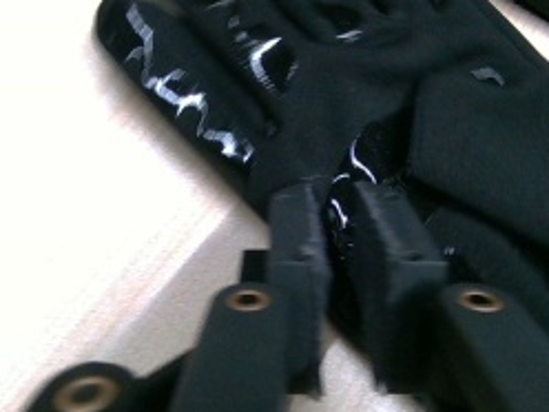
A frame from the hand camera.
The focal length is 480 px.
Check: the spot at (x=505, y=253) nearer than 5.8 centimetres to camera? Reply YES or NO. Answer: NO
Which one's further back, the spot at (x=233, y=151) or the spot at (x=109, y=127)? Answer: spot at (x=109, y=127)
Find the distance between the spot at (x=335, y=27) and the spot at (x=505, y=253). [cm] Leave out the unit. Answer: 7.1
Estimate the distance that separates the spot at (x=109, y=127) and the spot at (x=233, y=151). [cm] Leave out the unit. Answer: 4.0
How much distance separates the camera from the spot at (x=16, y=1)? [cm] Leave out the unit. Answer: 13.1
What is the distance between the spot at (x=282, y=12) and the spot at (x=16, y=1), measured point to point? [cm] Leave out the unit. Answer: 7.2
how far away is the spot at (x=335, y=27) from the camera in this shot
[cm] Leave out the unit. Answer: 12.5
